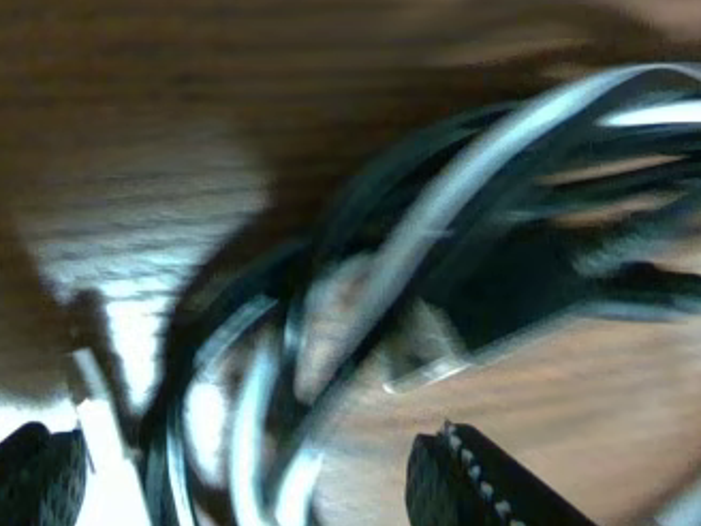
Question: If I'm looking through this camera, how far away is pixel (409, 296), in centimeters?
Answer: approximately 10.0 cm

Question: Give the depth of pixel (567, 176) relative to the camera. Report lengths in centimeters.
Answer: approximately 10.7 cm

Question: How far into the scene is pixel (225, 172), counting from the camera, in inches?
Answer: approximately 3.7 in

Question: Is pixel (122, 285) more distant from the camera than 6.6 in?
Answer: no

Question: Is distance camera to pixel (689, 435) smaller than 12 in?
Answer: yes

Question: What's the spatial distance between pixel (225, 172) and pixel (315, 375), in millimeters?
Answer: approximately 36 mm

